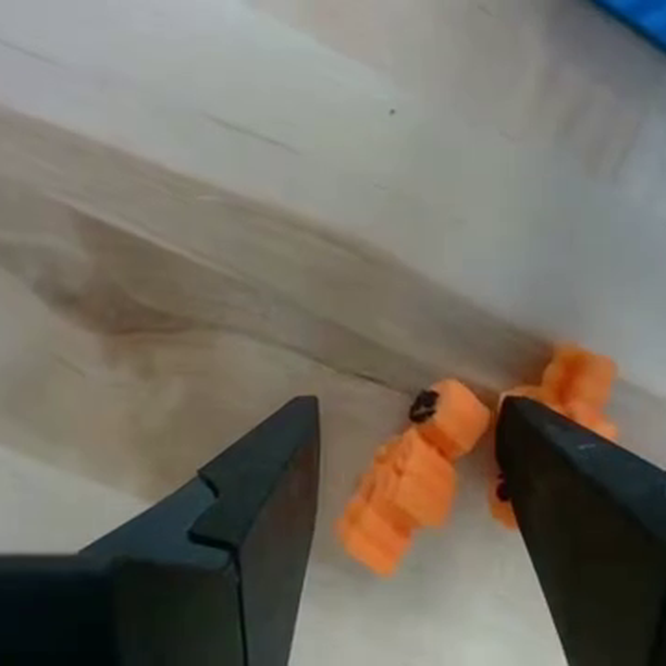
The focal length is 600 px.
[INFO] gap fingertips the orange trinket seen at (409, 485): 0.012 m
